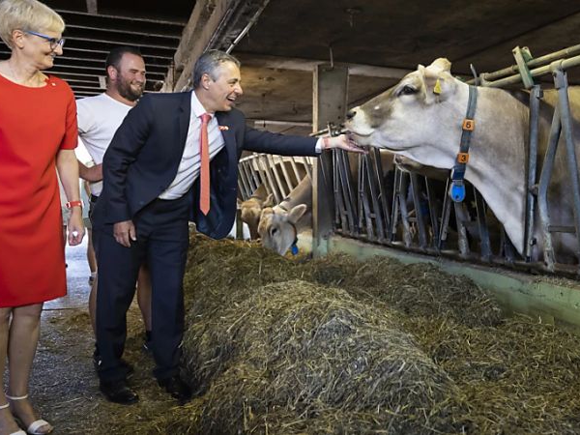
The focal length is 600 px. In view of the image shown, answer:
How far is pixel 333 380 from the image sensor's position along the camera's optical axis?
216 cm

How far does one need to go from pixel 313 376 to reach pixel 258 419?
26 cm

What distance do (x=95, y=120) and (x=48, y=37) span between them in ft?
3.84

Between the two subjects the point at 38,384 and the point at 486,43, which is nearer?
the point at 38,384

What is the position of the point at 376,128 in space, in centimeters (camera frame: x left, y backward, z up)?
(-56, -383, 58)

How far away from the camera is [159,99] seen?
118 inches

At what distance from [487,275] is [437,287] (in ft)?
1.72

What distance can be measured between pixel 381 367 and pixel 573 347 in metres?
1.23

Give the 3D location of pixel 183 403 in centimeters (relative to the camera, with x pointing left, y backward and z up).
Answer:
(52, -298, -92)

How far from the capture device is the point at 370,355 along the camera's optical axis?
7.27 feet

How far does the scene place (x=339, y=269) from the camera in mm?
4750

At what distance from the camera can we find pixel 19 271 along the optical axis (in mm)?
2485

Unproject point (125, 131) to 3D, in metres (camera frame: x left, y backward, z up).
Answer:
(0.80, -2.97, 0.42)

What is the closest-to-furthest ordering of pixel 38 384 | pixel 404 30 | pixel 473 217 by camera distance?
pixel 38 384 < pixel 473 217 < pixel 404 30

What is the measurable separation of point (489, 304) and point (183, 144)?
1969 millimetres

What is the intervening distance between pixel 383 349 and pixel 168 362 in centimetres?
137

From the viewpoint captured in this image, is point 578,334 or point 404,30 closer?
point 578,334

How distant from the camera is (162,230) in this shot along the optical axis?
3157mm

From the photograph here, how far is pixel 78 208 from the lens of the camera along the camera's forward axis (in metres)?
2.85

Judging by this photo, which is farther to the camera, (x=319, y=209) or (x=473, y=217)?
(x=319, y=209)

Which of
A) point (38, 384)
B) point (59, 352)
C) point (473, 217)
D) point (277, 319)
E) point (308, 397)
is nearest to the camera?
point (308, 397)

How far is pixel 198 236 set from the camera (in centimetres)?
780

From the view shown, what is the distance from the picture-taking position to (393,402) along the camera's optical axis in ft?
6.55
